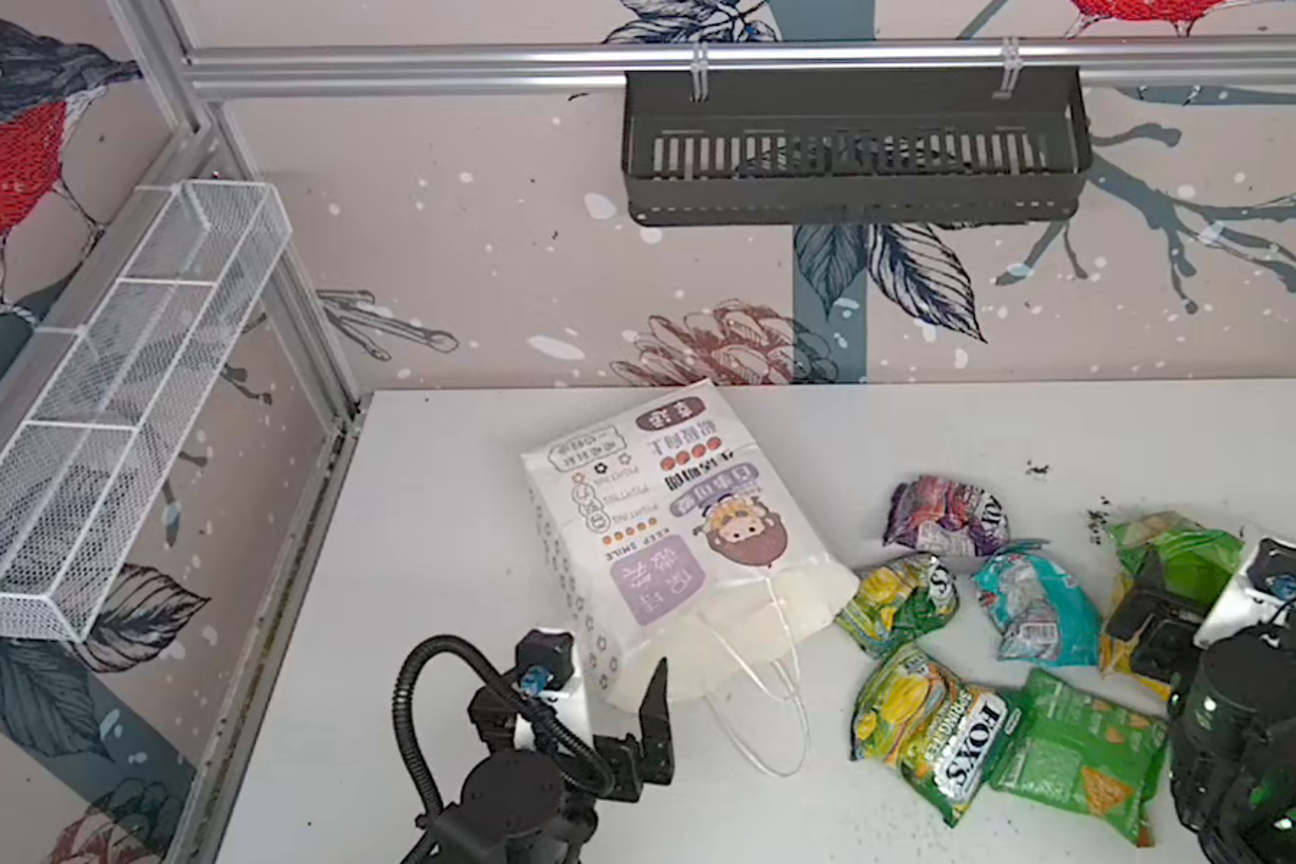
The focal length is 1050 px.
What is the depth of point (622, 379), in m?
1.255
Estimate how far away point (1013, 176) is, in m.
0.938
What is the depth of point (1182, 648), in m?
0.744
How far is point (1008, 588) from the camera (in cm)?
100.9
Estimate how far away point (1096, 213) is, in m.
1.076
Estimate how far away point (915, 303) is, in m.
1.187
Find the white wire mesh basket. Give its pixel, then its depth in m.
(210, 246), 0.933 m
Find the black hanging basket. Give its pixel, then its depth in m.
(691, 153), 0.950 m
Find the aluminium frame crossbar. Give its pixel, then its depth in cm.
(998, 68), 91.7 cm
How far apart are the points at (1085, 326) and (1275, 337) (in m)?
0.222
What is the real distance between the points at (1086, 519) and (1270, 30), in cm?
49.3
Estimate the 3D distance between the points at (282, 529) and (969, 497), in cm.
75.5
